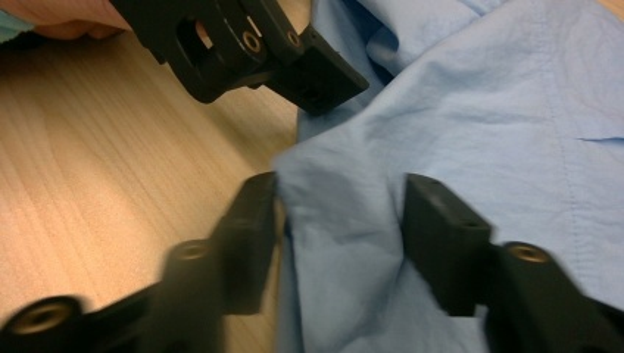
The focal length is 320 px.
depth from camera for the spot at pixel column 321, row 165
around 4 inches

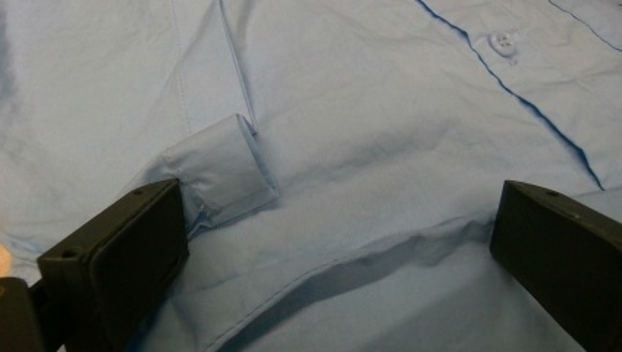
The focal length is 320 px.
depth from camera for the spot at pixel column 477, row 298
around 4 inches

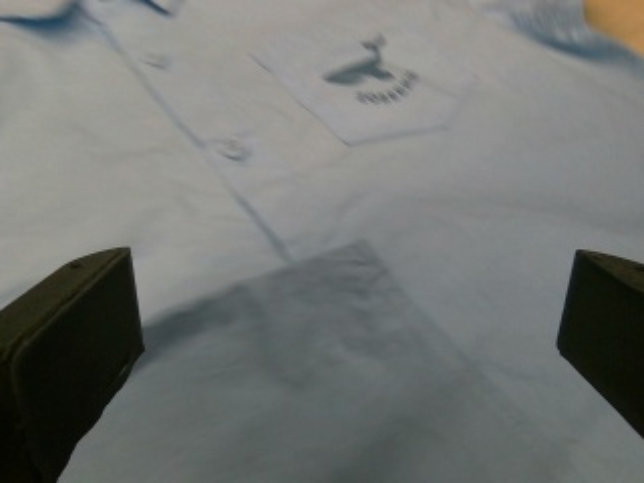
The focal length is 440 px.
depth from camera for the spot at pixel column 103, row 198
around 7 inches

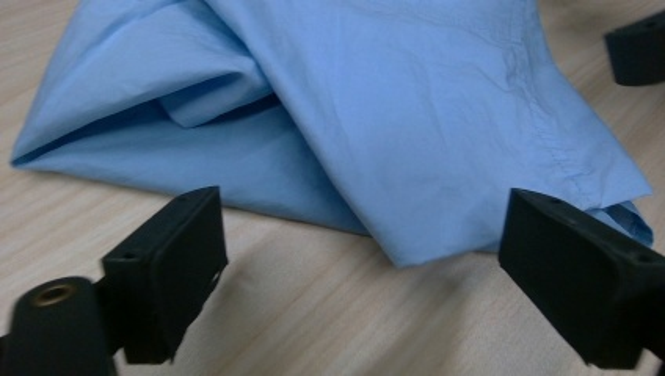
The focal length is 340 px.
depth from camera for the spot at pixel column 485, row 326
around 4 inches

